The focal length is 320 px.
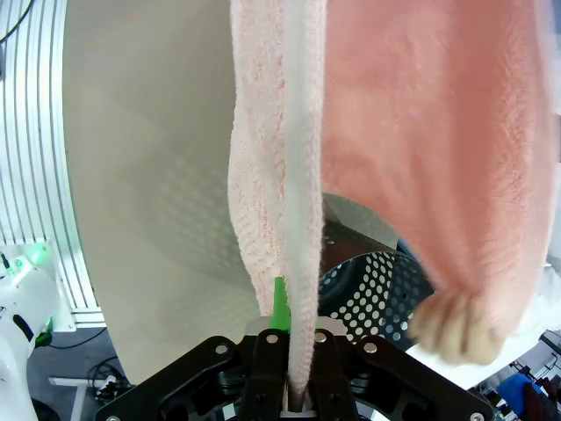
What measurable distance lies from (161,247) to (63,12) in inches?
20.20

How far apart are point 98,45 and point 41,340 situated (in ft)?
2.111

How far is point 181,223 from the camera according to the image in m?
0.499

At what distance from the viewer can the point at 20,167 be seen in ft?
1.643

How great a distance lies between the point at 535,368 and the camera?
126.71 inches

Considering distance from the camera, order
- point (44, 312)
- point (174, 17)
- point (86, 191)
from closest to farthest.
1. point (174, 17)
2. point (86, 191)
3. point (44, 312)

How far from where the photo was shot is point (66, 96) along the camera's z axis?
38.2 centimetres

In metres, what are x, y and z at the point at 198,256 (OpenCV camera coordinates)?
(-0.139, 0.077, 0.525)

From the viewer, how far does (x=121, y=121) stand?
0.422 metres

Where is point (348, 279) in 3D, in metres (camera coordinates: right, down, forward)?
(0.137, 0.138, 0.615)

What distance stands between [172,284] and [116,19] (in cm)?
44.7

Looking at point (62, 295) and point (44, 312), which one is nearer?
point (44, 312)

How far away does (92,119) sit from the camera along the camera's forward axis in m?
0.407

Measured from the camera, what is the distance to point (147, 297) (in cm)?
52.3

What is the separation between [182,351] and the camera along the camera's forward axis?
580mm

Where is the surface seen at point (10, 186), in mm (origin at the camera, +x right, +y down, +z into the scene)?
(-581, -54, 502)

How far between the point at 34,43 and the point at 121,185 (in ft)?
1.271

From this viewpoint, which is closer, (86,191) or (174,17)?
(174,17)

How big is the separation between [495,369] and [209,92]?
1592 mm

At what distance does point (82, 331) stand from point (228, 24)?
1.738 m

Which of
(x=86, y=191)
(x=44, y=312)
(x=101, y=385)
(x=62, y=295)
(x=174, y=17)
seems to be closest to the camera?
(x=174, y=17)

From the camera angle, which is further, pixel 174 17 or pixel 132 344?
pixel 132 344

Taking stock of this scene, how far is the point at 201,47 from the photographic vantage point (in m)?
0.419
